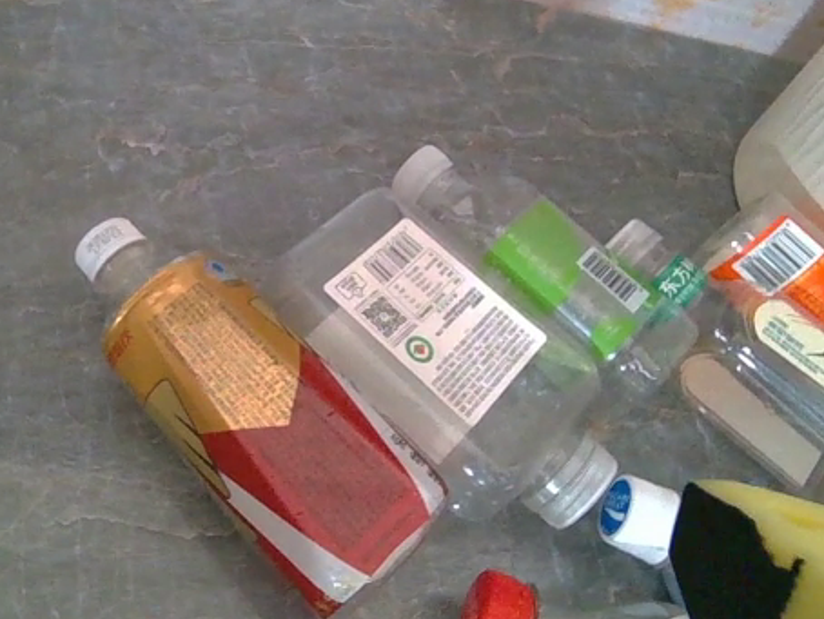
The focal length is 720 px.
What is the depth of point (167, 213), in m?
0.38
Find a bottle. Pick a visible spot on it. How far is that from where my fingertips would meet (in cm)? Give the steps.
Where the fingertips would meet: at (319, 521), depth ~ 9.4 cm
Bottle: at (333, 496), depth ~ 24.7 cm
Ahead = object depth - fingertip depth = 24.7 - 9.4 = 15.3 cm
Right of the fingertips ~ 0.7 cm
Down from the fingertips ~ 4.8 cm
Straight-line distance = sqrt(ahead**2 + right**2 + down**2) = sqrt(15.3**2 + 0.7**2 + 4.8**2) = 16.1 cm
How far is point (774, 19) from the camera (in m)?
0.54
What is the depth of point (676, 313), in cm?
33.0
